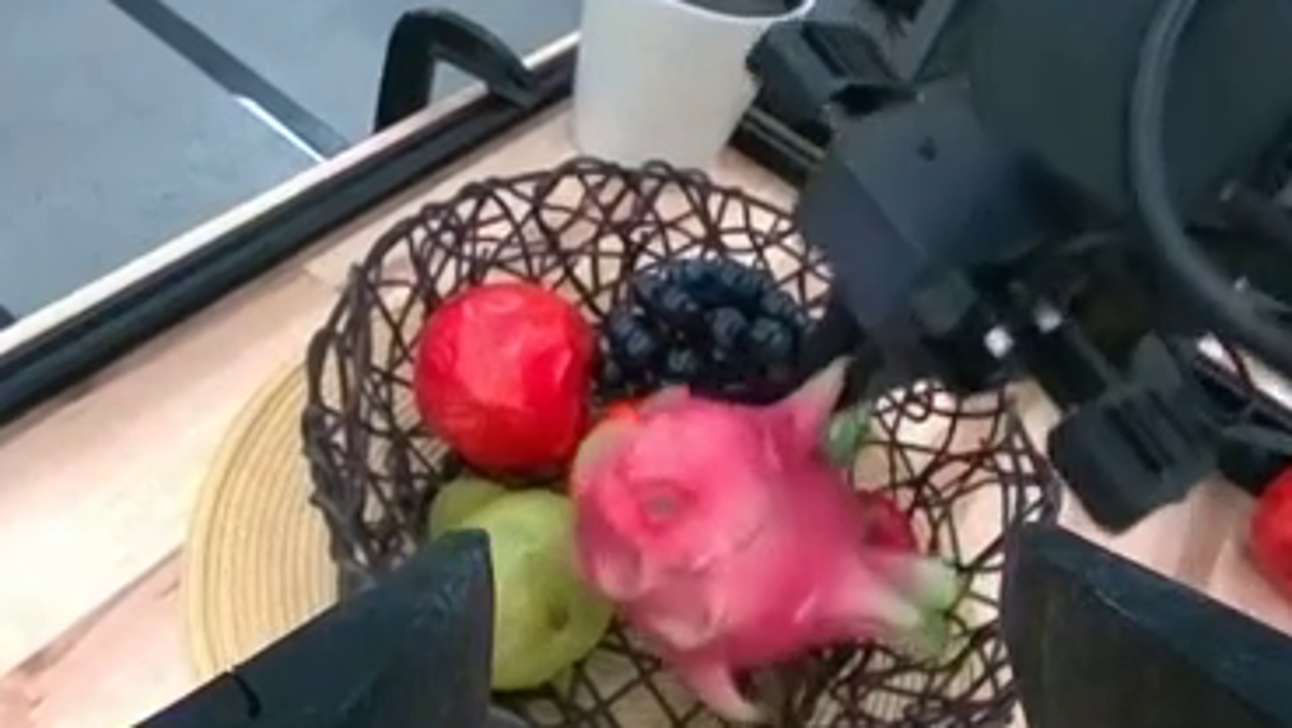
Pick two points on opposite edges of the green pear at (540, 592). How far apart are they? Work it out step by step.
True size ≈ 7.1 cm
Edge pixels: (520, 493), (557, 674)
Size in the image = √((557 − 520)² + (674 − 493)²) = 185 px
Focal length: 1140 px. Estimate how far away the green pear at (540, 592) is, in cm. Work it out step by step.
Depth = focal length × true size / size in the image = 1140 × 7.1 / 185 = 43.8 cm
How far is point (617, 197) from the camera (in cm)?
54.5
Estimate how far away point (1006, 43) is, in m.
0.23
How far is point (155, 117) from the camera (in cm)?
192.9
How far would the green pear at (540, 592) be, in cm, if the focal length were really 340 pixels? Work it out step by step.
Depth = focal length × true size / size in the image = 340 × 7.1 / 185 = 13.0 cm
